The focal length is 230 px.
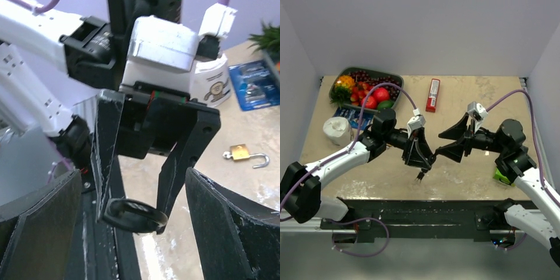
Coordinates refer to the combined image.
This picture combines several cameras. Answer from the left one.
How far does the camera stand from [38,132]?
79.9 cm

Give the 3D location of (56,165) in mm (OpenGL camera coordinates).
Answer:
(-238, -73, -650)

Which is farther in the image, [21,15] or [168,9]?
[21,15]

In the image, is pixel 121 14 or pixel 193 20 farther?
pixel 193 20

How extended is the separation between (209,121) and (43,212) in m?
0.146

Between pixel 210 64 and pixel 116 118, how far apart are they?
0.437 m

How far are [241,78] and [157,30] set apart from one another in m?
0.574

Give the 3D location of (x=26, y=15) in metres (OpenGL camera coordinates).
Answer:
(-0.145, 0.160, -0.292)

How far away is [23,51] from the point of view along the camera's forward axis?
681 millimetres

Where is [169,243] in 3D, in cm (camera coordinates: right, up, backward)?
(5.4, -19.3, -42.6)

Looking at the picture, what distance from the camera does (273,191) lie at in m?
0.427

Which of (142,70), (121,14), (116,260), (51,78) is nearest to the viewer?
(142,70)

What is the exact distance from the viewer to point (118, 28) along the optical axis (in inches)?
9.35

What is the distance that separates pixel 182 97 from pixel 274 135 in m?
0.398

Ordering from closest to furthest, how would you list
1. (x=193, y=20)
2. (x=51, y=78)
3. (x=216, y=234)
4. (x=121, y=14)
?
1. (x=216, y=234)
2. (x=121, y=14)
3. (x=193, y=20)
4. (x=51, y=78)

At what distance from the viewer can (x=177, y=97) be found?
0.649ft

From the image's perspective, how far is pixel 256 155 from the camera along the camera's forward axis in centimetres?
48.2

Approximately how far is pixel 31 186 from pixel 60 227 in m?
0.603

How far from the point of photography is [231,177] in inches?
18.63

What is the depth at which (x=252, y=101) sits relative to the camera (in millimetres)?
584

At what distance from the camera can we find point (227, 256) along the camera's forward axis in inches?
3.17

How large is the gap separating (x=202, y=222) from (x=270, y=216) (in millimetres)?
42

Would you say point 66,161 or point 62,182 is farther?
point 66,161
